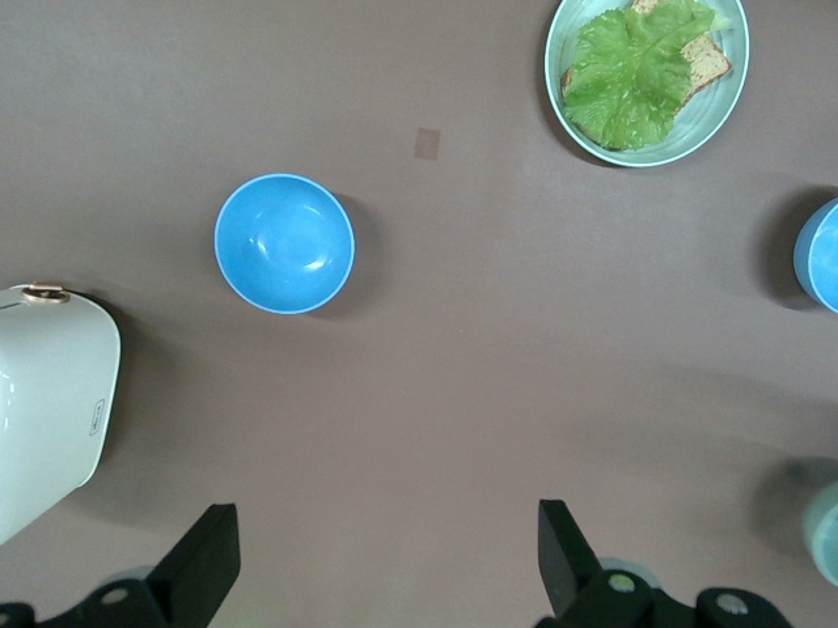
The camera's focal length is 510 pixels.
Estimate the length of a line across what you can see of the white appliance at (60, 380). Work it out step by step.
Actual span ≈ 22.4 cm
Opposite edges: (60, 287), (60, 500)
Span in pixels = 500 - 287 = 213 px
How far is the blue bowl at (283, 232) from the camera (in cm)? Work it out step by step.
Actual span ≈ 13.6 cm
Opposite edges: (284, 174), (284, 313)
Span in pixels = 313 - 174 = 139 px
Depth = focal length × actual span / span in pixels = 510 × 13.6 / 139 = 49.9 cm
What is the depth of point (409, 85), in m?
0.51
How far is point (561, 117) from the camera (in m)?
0.49
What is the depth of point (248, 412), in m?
0.58
